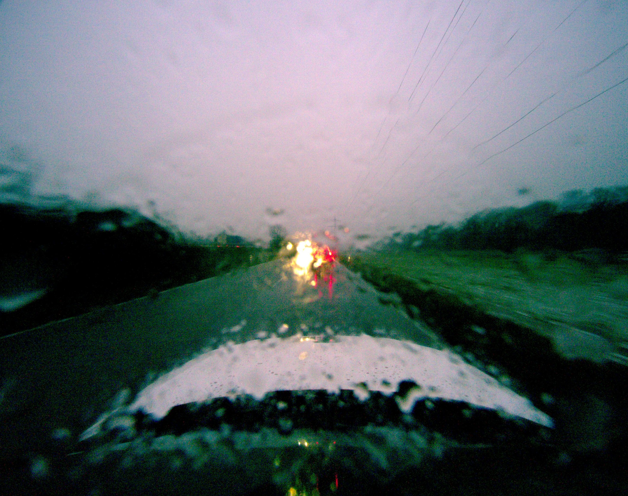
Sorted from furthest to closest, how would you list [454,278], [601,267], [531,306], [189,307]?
[601,267]
[454,278]
[531,306]
[189,307]

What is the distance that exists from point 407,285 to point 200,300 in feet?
22.6

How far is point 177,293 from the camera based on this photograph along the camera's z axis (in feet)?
27.4

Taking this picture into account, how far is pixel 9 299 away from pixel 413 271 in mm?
42456

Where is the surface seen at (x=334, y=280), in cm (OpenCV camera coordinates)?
(116, 243, 1734)

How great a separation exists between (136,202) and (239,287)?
380 inches

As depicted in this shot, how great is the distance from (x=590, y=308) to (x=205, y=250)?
41409 mm

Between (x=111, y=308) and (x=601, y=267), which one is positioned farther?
(x=601, y=267)

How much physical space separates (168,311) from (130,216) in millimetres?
11878

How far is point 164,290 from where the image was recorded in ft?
29.4

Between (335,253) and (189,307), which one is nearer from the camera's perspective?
(189,307)

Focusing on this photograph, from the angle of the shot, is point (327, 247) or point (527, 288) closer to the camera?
point (327, 247)

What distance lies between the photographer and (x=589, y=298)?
1806cm

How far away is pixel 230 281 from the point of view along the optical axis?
36.2 ft

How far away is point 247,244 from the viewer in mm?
22647

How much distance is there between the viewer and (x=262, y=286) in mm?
9306

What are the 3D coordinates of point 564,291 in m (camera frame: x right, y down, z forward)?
(21.51, 3.87, 20.54)

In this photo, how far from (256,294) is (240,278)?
15.9 feet

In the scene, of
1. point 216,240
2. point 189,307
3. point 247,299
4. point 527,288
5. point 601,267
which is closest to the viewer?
point 189,307

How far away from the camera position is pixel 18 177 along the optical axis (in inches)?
402

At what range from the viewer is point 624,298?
1758cm

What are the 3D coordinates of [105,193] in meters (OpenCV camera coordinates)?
(-12.92, -3.19, 14.27)

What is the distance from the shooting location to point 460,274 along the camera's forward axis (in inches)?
1354
